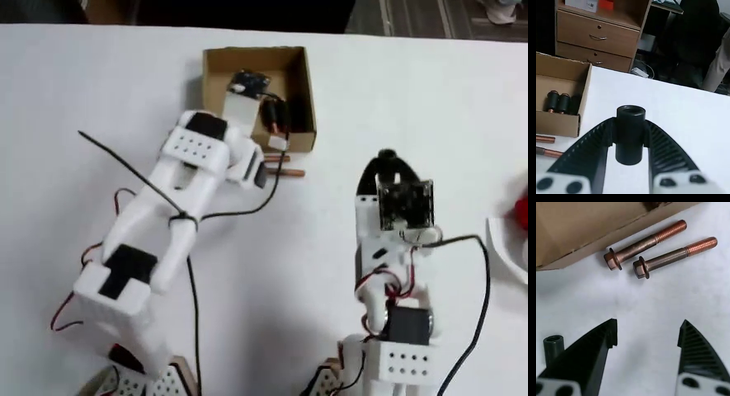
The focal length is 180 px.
The camera sees the brown cardboard box at (x=577, y=226) at a depth of 5.7 in.
Of the two, the spot at (x=704, y=230) and the spot at (x=623, y=225), the one nearest the camera is the spot at (x=623, y=225).
In camera coordinates, the small black hollow cylinder at (x=553, y=346) has a depth of 6.2 in.
The picture puts the spot at (x=611, y=352) at a depth of 6.8 in.
